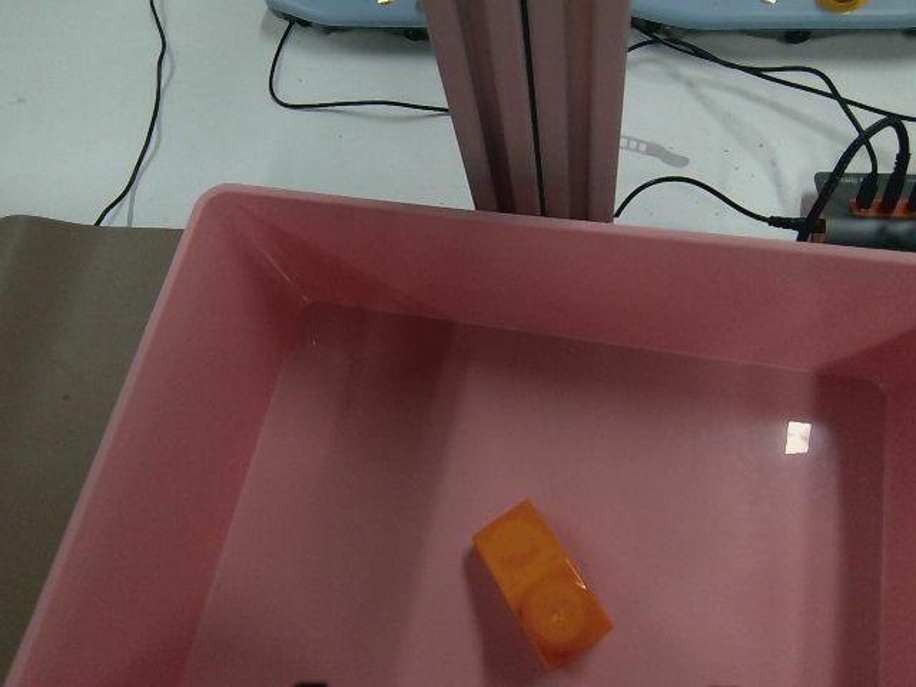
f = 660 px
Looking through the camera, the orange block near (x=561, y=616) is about 9.6 inches away.
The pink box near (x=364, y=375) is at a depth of 14.0 inches.
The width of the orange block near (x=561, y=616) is 1.2 inches.
